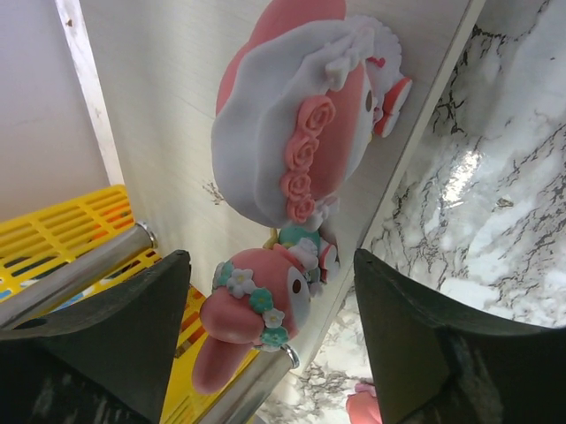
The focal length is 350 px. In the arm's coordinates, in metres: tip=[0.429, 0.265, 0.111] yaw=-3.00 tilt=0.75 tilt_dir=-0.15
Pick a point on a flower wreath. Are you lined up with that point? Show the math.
Flower wreath: pixel (261, 299)
Where the gripper would land if it went straight down: (271, 259)
Error right in the picture ≈ 0.014 m, after correcting for the viewing angle (in raw pixels, the point is left of the landing spot)
Error up in the picture ≈ 0.004 m
Picture right, in the arm's axes = (cos(yaw), sin(yaw)) = (cos(-3.00), sin(-3.00)) = (-0.990, -0.141)
Picture up, in the arm's axes = (-sin(yaw), cos(yaw)) = (0.141, -0.990)
Move = error right × picture right + error up × picture up = 0.014 × (-0.990, -0.141) + 0.004 × (0.141, -0.990) = (-0.013, -0.006) m
New position = tip + move = (0.429, 0.265) + (-0.013, -0.006) = (0.416, 0.259) m
Length of the move = √((-0.013)² + (-0.006)²) = 0.014 m
Lined up (within 0.02 m)? 0.014 < 0.02, so yes
